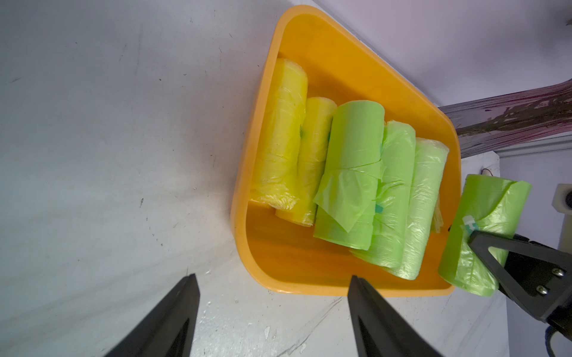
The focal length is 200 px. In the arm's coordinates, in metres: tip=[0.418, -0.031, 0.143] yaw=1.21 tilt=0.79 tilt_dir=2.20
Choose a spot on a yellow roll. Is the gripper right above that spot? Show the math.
Yellow roll: pixel (320, 107)
Where the gripper would land: (246, 265)
Gap right in the image ≈ 0.087 m
Gap up in the image ≈ 0.139 m
Image right, in the arm's axes = (cos(yaw), sin(yaw)) = (cos(1.21), sin(1.21)) = (0.353, 0.936)
Image up, in the arm's axes = (-sin(yaw), cos(yaw)) = (-0.936, 0.353)
Move = gap right × image right + gap up × image up = 0.087 × (0.353, 0.936) + 0.139 × (-0.936, 0.353) = (-0.099, 0.130) m
Target = tip + move = (0.418, -0.031) + (-0.099, 0.130) = (0.319, 0.099) m
Distance to move = √((-0.099)² + 0.130²) = 0.163 m
Lined up (within 0.02 m)? 0.163 ≥ 0.02, so no
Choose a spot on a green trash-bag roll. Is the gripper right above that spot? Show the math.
Green trash-bag roll: pixel (384, 254)
Where the gripper would land: (246, 265)
Gap right in the image ≈ 0.133 m
Gap up in the image ≈ -0.004 m
Image right, in the arm's axes = (cos(yaw), sin(yaw)) = (cos(1.21), sin(1.21)) = (0.353, 0.936)
Image up, in the arm's axes = (-sin(yaw), cos(yaw)) = (-0.936, 0.353)
Move = gap right × image right + gap up × image up = 0.133 × (0.353, 0.936) + (-0.004) × (-0.936, 0.353) = (0.051, 0.123) m
Target = tip + move = (0.418, -0.031) + (0.051, 0.123) = (0.469, 0.092) m
Distance to move = √(0.051² + 0.123²) = 0.133 m
Lined up (within 0.02 m)? 0.133 ≥ 0.02, so no
